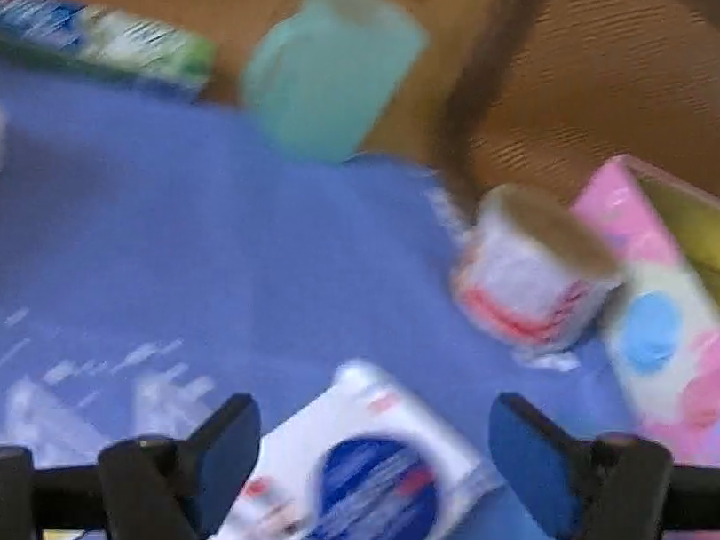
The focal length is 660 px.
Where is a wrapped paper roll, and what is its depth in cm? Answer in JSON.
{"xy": [534, 271], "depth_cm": 32.0}
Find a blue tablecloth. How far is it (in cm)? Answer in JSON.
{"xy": [192, 249], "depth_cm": 29.2}
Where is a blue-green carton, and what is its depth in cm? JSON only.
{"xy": [76, 31], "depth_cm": 37.0}
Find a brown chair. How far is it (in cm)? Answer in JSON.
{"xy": [618, 62], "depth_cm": 51.1}
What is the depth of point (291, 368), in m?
0.260
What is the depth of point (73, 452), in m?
0.186
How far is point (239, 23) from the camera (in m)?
0.456
